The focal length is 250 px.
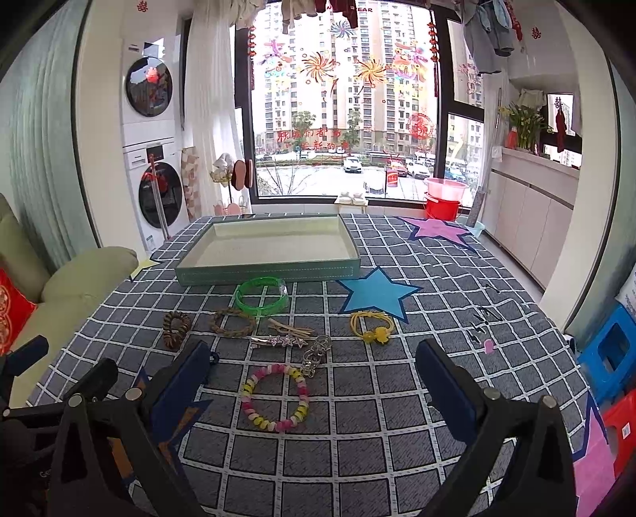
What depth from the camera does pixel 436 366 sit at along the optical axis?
8.1 cm

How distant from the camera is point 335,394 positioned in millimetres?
205

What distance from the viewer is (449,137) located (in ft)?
5.58

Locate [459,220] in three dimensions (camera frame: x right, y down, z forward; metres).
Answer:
(1.343, -0.461, 1.889)

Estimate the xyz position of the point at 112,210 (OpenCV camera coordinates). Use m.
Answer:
(-0.915, -0.278, 0.825)

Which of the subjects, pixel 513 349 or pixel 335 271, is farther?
pixel 335 271

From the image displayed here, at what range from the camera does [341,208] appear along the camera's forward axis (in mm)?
2047

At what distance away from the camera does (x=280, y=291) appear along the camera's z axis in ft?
1.06

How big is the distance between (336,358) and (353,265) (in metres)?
0.15

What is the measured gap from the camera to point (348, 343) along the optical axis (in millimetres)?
261

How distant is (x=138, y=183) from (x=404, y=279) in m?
1.64

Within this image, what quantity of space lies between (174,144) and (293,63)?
123.2 centimetres

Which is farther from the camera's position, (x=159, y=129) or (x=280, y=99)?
(x=280, y=99)

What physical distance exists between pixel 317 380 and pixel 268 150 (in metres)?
2.21

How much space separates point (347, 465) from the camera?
5.69 inches

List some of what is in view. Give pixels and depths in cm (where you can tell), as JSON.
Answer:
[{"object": "window", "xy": [342, 107]}, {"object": "yellow hair tie", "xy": [372, 324]}, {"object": "green bangle", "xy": [262, 296]}, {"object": "star hair clip", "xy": [278, 341], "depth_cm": 25.6}, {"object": "silver chain", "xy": [316, 354]}, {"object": "braided brown bracelet", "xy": [233, 321]}]

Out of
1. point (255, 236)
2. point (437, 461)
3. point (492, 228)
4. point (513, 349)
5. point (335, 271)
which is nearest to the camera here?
point (437, 461)

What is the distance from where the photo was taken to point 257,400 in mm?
200
